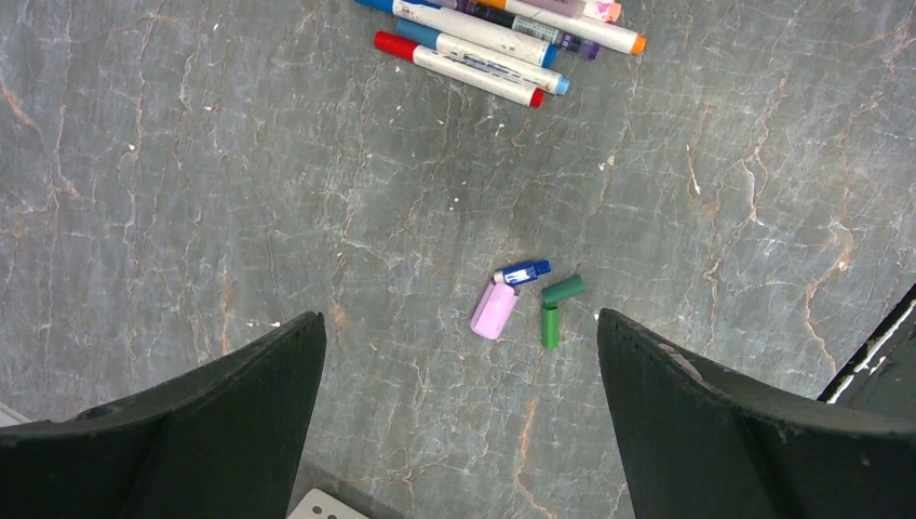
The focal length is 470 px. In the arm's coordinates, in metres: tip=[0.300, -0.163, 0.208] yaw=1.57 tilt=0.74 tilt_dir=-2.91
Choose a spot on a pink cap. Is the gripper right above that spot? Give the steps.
Pink cap: at (500, 296)
Spot straight below the gripper: (518, 241)
Gap right in the image ≈ -0.010 m
Gap up in the image ≈ -0.037 m
Image right, in the arm's axes = (cos(yaw), sin(yaw)) = (cos(1.57), sin(1.57)) = (0.001, 1.000)
Image up, in the arm's axes = (-sin(yaw), cos(yaw)) = (-1.000, 0.001)
Move = gap right × image right + gap up × image up = -0.010 × (0.001, 1.000) + (-0.037) × (-1.000, 0.001) = (0.037, -0.010) m
Target = tip + move = (0.300, -0.163) + (0.037, -0.010) = (0.337, -0.173) m
Distance to move = √(0.037² + (-0.010)²) = 0.038 m
Lined up (within 0.02 m)? 0.038 ≥ 0.02, so no
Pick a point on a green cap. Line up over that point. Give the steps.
Green cap: at (548, 310)
Spot straight below the gripper: (518, 241)
Gap right in the image ≈ 0.023 m
Gap up in the image ≈ -0.048 m
Image right, in the arm's axes = (cos(yaw), sin(yaw)) = (cos(1.57), sin(1.57)) = (0.001, 1.000)
Image up, in the arm's axes = (-sin(yaw), cos(yaw)) = (-1.000, 0.001)
Move = gap right × image right + gap up × image up = 0.023 × (0.001, 1.000) + (-0.048) × (-1.000, 0.001) = (0.048, 0.023) m
Target = tip + move = (0.300, -0.163) + (0.048, 0.023) = (0.348, -0.140) m
Distance to move = √(0.048² + 0.023²) = 0.053 m
Lined up before moving (within 0.02 m)? 0.053 ≥ 0.02, so no
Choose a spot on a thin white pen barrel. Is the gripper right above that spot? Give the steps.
Thin white pen barrel: at (443, 64)
Spot straight below the gripper: (518, 241)
Gap right in the image ≈ -0.050 m
Gap up in the image ≈ 0.120 m
Image right, in the arm's axes = (cos(yaw), sin(yaw)) = (cos(1.57), sin(1.57)) = (0.001, 1.000)
Image up, in the arm's axes = (-sin(yaw), cos(yaw)) = (-1.000, 0.001)
Move = gap right × image right + gap up × image up = -0.050 × (0.001, 1.000) + 0.120 × (-1.000, 0.001) = (-0.120, -0.050) m
Target = tip + move = (0.300, -0.163) + (-0.120, -0.050) = (0.180, -0.213) m
Distance to move = √((-0.120)² + (-0.050)²) = 0.130 m
Lined up (within 0.02 m)? 0.130 ≥ 0.02, so no
